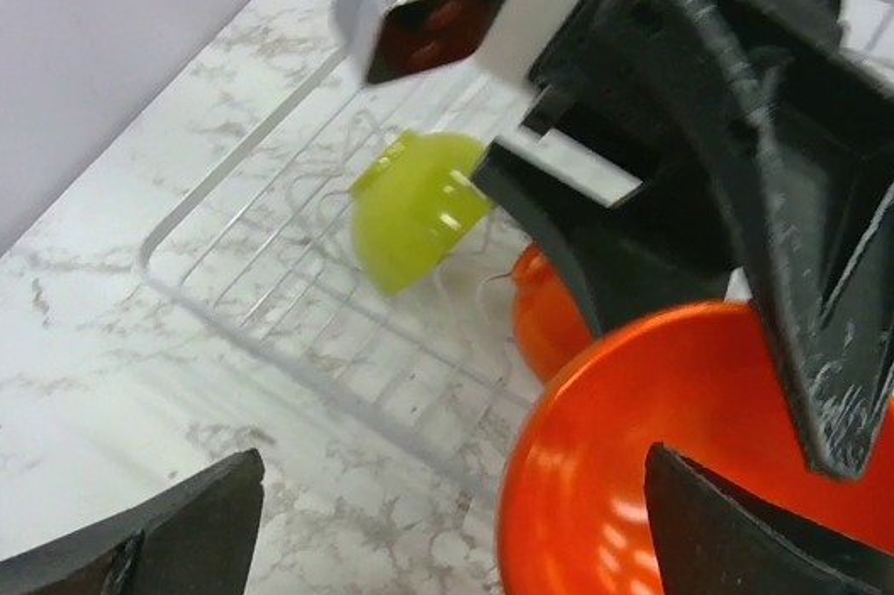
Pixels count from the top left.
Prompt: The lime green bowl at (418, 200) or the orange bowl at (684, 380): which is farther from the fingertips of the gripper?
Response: The lime green bowl

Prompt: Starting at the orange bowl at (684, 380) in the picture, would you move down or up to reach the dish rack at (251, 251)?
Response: Up

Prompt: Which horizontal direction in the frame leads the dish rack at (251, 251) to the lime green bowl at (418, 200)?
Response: Right

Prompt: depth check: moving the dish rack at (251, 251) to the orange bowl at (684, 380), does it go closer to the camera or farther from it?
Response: Closer

